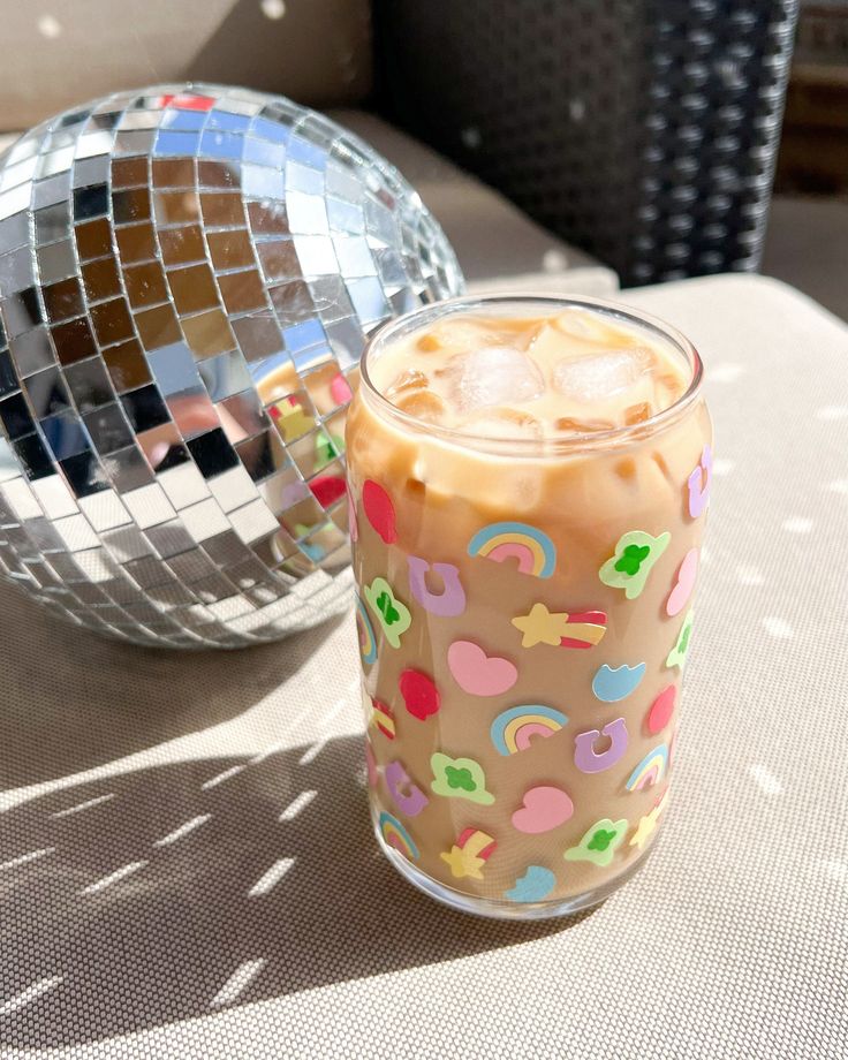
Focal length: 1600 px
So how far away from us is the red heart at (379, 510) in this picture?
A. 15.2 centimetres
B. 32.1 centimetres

B

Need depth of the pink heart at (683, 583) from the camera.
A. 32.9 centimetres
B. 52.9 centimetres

A

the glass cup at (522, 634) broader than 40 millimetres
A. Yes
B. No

A

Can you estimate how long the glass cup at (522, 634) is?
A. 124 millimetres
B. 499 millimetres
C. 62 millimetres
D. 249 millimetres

A

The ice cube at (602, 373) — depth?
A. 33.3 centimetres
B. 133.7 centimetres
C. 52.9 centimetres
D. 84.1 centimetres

A

